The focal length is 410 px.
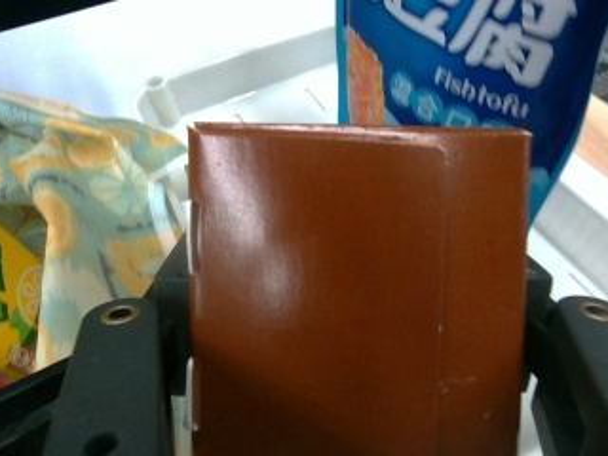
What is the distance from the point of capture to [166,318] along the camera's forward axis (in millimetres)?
80

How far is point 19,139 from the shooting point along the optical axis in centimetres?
23.1

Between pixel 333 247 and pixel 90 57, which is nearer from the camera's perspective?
pixel 333 247

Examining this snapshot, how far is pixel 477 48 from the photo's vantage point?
15.0cm

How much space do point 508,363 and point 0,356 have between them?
0.233 meters

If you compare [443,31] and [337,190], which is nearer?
[337,190]

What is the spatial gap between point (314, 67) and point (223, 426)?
1.109ft

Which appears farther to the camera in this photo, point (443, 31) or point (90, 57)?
point (90, 57)

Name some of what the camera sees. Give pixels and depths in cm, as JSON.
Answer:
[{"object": "box", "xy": [356, 285], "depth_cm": 7.0}]

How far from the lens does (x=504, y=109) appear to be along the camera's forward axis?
0.158 meters

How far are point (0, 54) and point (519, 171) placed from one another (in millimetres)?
524

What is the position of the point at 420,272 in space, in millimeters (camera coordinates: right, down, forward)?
(20, 7, 69)

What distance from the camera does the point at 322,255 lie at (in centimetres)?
7.0

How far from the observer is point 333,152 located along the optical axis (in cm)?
6.8

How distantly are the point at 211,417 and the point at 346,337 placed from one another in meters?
0.028

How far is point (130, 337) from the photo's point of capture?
2.70 inches

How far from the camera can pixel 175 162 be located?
0.241 metres

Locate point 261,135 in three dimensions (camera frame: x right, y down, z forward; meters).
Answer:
(-0.007, -0.015, 0.069)
